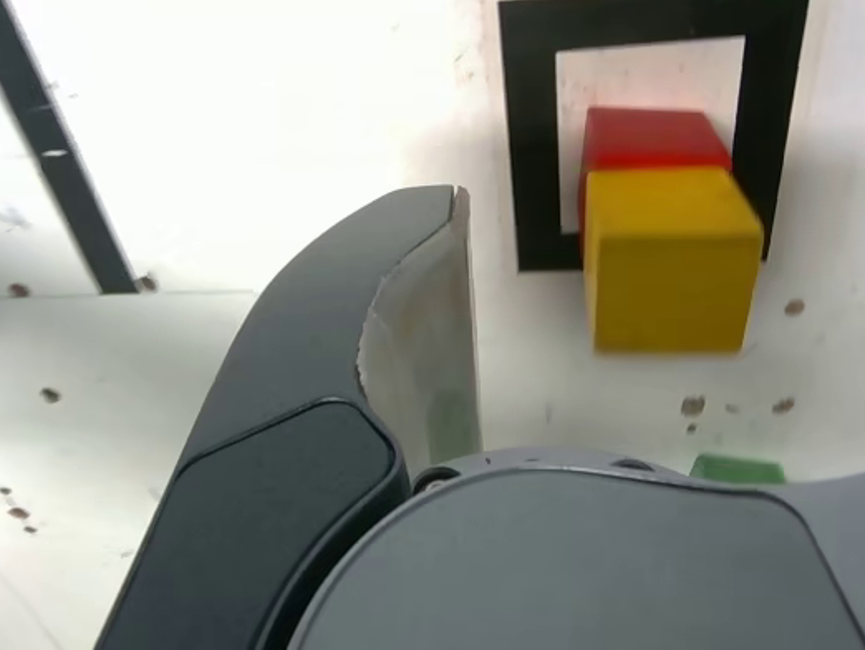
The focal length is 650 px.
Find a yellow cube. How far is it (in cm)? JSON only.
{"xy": [673, 236], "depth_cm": 16.3}
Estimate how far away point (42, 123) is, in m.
0.249
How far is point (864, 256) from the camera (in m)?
0.247
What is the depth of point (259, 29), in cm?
22.2
